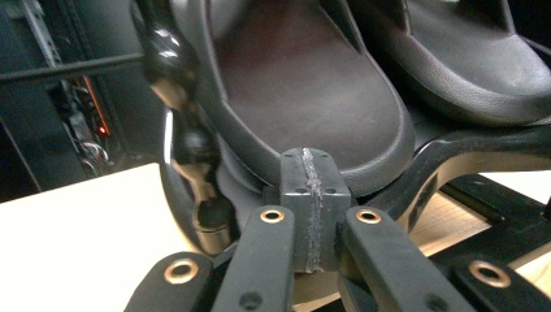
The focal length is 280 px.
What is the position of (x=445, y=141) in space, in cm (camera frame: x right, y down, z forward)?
(8.7, -0.8, 14.3)

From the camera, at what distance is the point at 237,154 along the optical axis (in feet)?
0.428

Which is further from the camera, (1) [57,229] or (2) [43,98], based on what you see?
(2) [43,98]

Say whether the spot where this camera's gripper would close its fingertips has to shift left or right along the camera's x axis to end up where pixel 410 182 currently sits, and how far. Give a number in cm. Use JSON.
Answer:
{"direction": "right", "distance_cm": 5.0}

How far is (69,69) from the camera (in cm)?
89.2

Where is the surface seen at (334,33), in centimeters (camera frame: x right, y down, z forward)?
(3.5, -7.2, 16.5)

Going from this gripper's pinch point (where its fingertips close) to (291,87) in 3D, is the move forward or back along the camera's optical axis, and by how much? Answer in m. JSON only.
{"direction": "forward", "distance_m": 0.034}

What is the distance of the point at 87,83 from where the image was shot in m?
1.620

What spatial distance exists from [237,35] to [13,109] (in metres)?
1.357

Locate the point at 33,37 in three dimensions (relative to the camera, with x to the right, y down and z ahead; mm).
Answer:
(-1223, -601, 1412)

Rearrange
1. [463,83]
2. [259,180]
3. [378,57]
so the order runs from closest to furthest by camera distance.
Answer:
[259,180] < [463,83] < [378,57]

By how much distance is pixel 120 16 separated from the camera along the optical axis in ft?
4.437

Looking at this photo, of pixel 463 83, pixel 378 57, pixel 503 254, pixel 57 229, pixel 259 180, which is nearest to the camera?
pixel 259 180

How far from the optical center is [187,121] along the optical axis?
2.88 inches

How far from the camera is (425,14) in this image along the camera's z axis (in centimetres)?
18.6

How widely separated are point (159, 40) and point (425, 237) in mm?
250

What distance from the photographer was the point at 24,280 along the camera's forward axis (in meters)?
0.258

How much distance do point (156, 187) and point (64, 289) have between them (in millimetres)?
151

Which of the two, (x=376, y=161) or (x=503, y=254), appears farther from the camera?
(x=503, y=254)

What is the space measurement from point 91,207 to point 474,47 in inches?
16.33

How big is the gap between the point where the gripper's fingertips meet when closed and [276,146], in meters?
0.017

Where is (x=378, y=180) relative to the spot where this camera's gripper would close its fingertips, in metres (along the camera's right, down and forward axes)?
(0.034, 0.003, 0.005)

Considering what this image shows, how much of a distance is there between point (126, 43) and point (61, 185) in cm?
73.8

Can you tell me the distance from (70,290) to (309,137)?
0.254 metres

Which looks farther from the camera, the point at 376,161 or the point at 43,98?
the point at 43,98

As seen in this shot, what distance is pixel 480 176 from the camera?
0.279m

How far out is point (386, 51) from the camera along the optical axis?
0.161m
